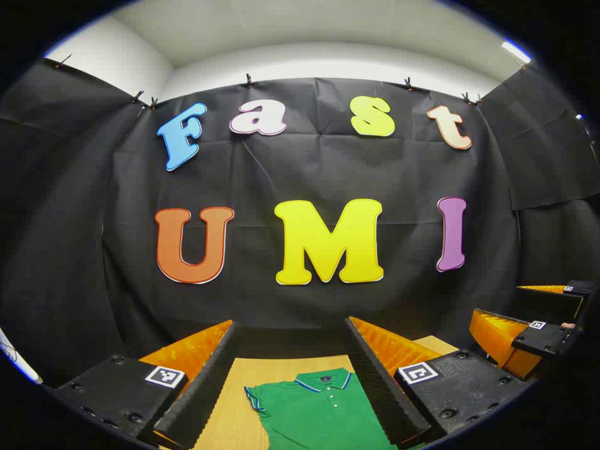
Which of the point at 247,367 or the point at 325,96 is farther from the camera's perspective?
the point at 325,96

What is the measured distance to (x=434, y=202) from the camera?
0.587 metres

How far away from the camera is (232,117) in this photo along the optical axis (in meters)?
0.619

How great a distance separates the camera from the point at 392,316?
1.849 feet

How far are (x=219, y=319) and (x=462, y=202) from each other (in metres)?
0.960

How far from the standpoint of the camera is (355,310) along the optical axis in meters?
0.559

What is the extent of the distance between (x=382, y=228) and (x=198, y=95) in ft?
3.106

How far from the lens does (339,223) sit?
57.9 cm

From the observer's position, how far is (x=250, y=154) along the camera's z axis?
609mm

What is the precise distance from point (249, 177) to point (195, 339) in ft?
1.878

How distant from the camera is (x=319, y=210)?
1.923 ft

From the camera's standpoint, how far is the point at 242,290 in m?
0.546

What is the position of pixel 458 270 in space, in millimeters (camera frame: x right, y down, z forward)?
(564, 181, 529)

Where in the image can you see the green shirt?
[321, 409]

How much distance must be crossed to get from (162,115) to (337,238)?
35.77 inches

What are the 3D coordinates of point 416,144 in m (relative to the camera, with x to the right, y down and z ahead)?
(0.452, -0.354, 0.622)

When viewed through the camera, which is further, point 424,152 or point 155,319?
point 424,152

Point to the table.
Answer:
(234, 406)
